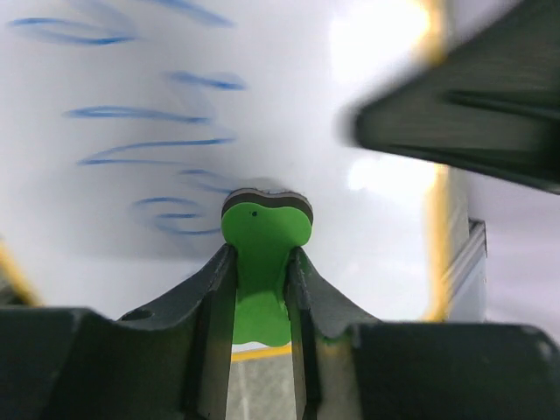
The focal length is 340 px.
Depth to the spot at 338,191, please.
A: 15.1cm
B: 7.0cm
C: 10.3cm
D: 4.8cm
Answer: A: 15.1cm
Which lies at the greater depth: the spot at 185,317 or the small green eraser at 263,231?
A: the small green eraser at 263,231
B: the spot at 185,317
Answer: A: the small green eraser at 263,231
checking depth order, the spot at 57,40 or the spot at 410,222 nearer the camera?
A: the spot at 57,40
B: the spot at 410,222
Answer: A: the spot at 57,40
